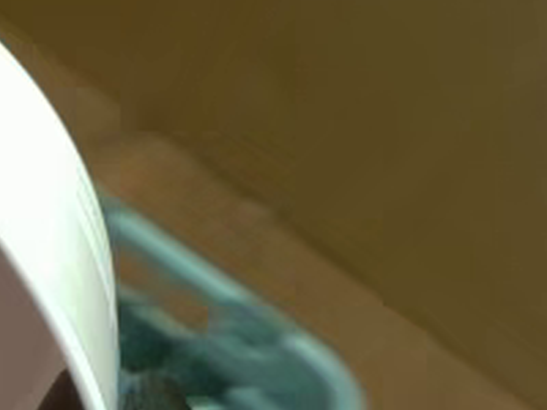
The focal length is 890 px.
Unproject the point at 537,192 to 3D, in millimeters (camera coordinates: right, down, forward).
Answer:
(146, -9, 540)

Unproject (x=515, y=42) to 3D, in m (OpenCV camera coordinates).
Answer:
(0.126, -0.088, 0.493)

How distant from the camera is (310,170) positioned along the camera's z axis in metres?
0.577

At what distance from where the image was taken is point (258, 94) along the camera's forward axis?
55.7cm

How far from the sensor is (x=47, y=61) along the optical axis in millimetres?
584

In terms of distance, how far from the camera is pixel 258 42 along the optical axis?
0.537 m

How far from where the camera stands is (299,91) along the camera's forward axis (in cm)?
54.9

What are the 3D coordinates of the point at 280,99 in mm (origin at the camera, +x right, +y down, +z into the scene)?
(3, -66, 555)

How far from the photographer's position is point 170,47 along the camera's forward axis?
0.557 meters

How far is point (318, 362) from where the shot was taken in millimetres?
410

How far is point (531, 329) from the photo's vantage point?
0.595m

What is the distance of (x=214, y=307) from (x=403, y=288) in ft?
0.736

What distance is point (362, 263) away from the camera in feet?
1.990

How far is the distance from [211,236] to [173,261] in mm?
165

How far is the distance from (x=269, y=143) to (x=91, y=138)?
114mm

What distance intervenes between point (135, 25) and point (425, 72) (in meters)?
0.180

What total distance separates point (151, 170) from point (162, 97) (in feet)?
0.164
